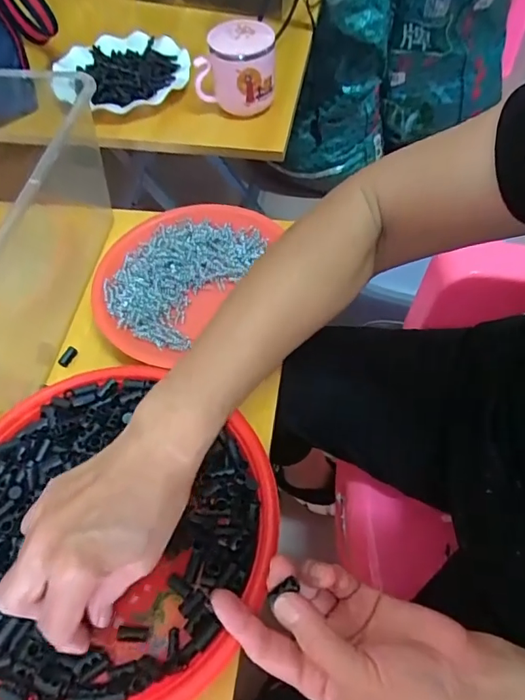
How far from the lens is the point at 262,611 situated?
30.1cm

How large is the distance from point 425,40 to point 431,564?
1.01 meters

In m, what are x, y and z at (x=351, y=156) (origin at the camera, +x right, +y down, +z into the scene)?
(0.220, -0.478, 1.187)

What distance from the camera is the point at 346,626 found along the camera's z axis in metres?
0.30

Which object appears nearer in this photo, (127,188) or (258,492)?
(258,492)

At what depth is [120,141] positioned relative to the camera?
2.043 ft

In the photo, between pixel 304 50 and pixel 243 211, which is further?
pixel 304 50

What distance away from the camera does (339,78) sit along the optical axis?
1.00 meters

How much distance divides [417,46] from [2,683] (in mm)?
1217

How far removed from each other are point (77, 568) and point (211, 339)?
147mm

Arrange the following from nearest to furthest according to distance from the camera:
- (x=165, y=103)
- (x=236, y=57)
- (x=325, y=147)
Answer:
(x=236, y=57)
(x=165, y=103)
(x=325, y=147)

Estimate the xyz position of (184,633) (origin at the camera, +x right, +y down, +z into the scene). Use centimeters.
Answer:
(-5.0, 18.4, 31.5)

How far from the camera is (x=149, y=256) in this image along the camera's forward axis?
0.47 meters

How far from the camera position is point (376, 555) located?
53.4 cm

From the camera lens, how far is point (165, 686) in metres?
0.29

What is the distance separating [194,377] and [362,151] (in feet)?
3.55

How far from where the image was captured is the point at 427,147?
29.6cm

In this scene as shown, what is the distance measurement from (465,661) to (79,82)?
20.73 inches

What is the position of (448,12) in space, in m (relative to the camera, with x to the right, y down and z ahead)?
(0.361, -0.654, 0.933)

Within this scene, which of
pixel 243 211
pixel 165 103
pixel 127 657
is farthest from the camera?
pixel 165 103

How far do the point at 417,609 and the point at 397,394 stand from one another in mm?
262

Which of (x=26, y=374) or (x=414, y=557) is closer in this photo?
(x=26, y=374)

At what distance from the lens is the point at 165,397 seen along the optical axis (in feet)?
0.95
